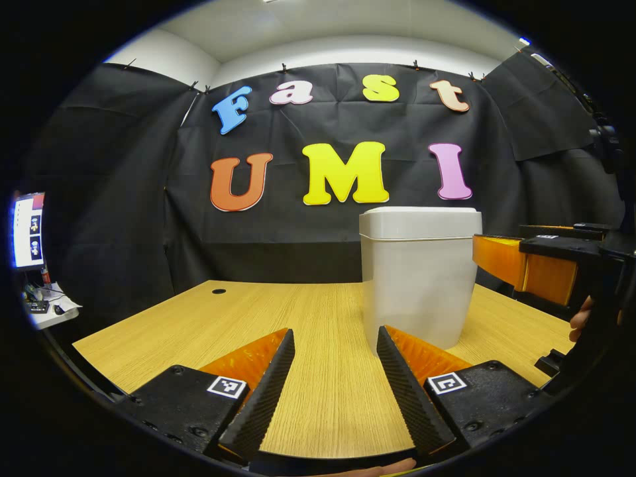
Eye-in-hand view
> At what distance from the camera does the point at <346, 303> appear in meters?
Approximately 0.55 m.
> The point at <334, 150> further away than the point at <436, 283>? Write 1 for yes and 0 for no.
1
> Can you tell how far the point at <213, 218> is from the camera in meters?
Approximately 0.80 m.
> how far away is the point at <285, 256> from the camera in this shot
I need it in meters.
Approximately 0.76 m.
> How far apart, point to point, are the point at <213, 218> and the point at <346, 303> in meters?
Approximately 0.64 m.
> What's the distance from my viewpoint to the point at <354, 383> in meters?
Approximately 0.24 m.
